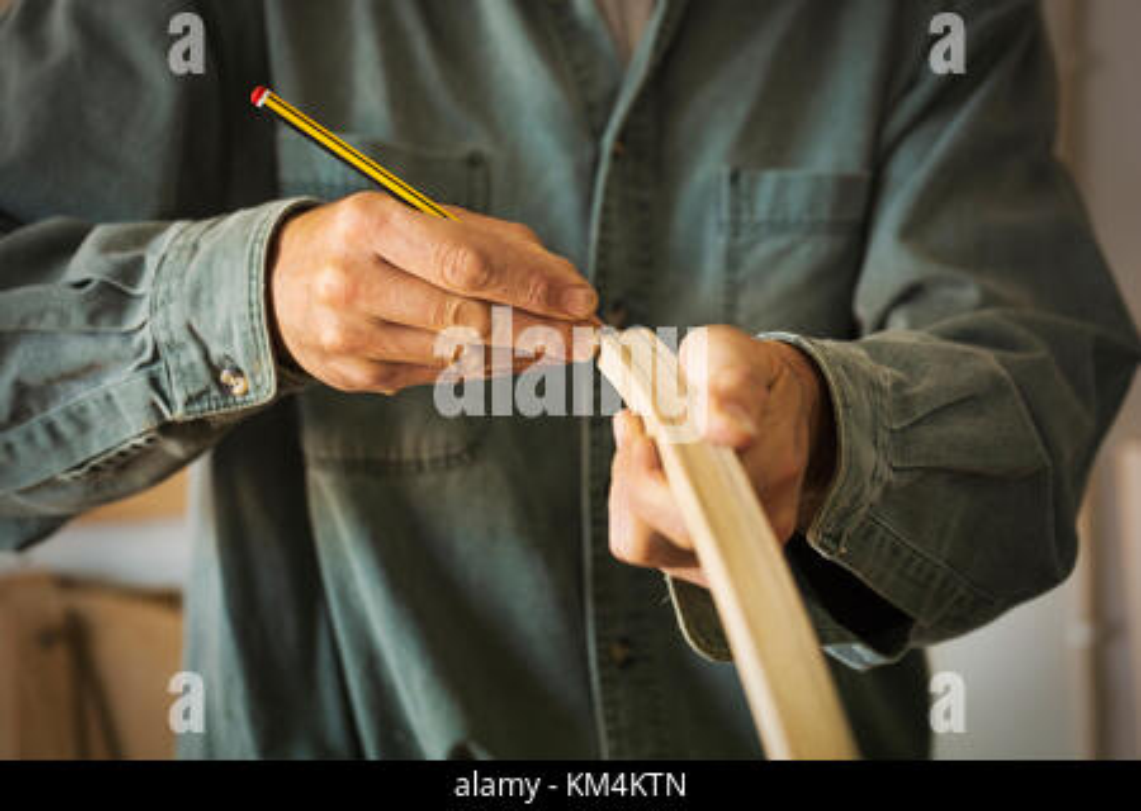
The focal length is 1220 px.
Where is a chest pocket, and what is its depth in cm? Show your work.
Position in the image: (409, 409)
Endpoints: (379, 140), (386, 470)
Span in pixels = √((386 - 379)² + (470 - 140)²) = 330 px
Actual span ≈ 17.6 cm
Distance = focal length · actual span / span in pixels = 1220 · 17.6 / 330 = 65.1 cm
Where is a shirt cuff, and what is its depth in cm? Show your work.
Position in the image: (830, 530)
Endpoints: (820, 642), (863, 358)
Span in pixels = √((863 - 820)² + (642 - 358)²) = 287 px
Actual span ≈ 11.9 cm
Distance = focal length · actual span / span in pixels = 1220 · 11.9 / 287 = 50.6 cm
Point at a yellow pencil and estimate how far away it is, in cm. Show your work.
Position in the image: (346, 153)
Endpoints: (254, 92), (452, 219)
Span in pixels = √((452 - 254)² + (219 - 92)²) = 235 px
Actual span ≈ 9.4 cm
Distance = focal length · actual span / span in pixels = 1220 · 9.4 / 235 = 48.8 cm
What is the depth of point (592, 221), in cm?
65.3
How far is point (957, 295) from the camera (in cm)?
65.6
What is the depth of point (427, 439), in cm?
65.2
